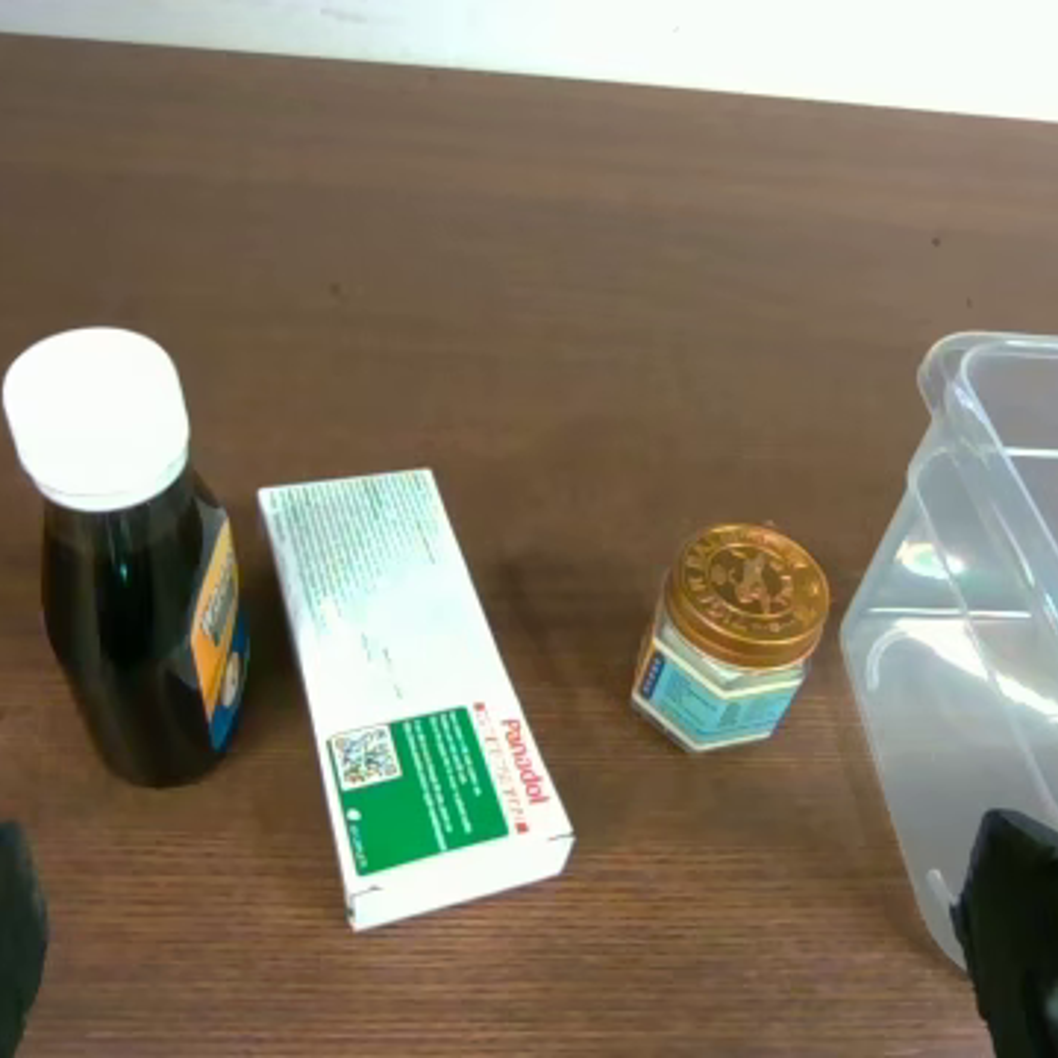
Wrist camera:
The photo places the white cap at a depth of 17 centimetres.
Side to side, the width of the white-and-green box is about 5 centimetres.
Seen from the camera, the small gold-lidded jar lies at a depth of 23 centimetres.
